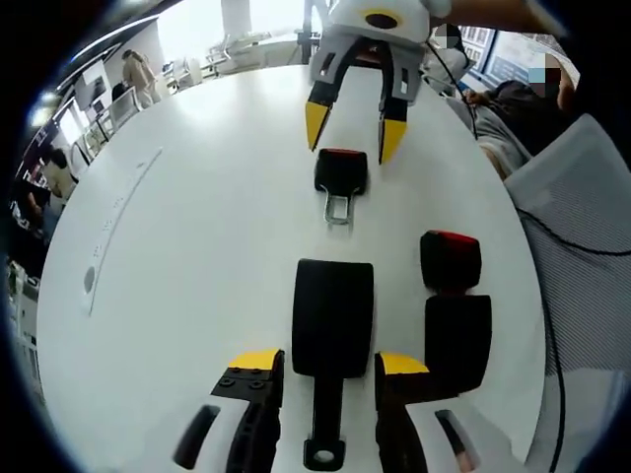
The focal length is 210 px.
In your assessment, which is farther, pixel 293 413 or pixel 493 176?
pixel 493 176

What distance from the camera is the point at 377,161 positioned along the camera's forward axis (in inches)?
8.53

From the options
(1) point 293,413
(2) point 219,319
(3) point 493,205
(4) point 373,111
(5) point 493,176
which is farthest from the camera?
(4) point 373,111

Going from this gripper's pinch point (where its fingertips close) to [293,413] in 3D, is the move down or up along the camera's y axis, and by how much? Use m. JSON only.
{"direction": "down", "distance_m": 0.055}

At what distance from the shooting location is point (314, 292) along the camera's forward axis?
121 mm

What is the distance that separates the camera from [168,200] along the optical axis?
0.636ft

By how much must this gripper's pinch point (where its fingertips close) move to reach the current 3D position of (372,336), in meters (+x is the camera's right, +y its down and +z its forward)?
(0.031, 0.002, 0.024)

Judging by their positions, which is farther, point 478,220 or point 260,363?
point 478,220

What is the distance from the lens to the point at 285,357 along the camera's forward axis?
0.132 metres

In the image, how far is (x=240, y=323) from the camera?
0.464 feet

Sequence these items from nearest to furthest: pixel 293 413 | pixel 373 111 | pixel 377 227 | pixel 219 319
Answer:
pixel 293 413, pixel 219 319, pixel 377 227, pixel 373 111

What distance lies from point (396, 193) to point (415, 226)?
40mm

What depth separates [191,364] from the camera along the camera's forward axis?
0.124m

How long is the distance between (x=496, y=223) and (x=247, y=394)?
281mm

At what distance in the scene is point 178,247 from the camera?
167 millimetres

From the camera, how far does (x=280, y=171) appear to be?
20.6 centimetres

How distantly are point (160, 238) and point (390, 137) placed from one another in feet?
0.832

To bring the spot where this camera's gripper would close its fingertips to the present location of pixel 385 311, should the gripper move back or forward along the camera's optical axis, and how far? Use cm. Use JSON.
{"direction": "forward", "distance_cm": 3.2}

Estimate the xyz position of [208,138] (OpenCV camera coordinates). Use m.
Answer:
(-0.174, -0.171, 0.244)

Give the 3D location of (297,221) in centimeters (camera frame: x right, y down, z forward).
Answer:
(-2.4, -2.7, 18.0)

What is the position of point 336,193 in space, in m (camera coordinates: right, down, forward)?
(0.011, -0.052, 0.180)

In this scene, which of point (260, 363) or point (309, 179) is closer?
point (260, 363)

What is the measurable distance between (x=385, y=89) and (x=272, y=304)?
0.697 ft

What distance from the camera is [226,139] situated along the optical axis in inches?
9.42

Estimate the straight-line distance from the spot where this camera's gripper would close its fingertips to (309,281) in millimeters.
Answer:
44

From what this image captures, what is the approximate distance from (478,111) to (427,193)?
0.792 meters

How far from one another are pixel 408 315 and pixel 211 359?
6.11 inches
